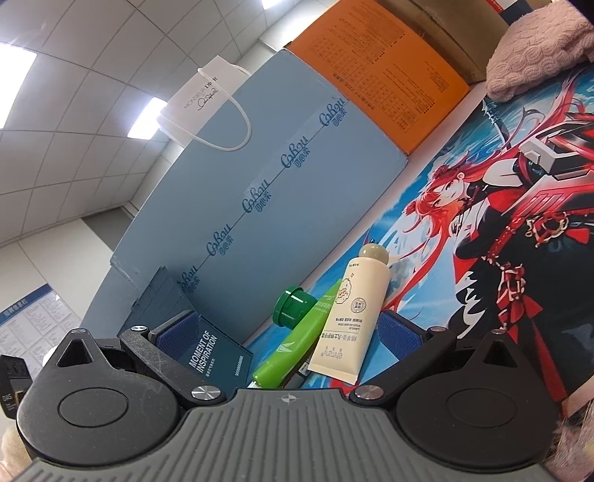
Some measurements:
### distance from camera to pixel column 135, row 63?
1.820 metres

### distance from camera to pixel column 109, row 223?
3.346 metres

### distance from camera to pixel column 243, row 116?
0.372 metres

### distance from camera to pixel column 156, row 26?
1.610 metres

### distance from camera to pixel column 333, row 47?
0.373 metres

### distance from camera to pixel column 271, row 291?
0.429 metres

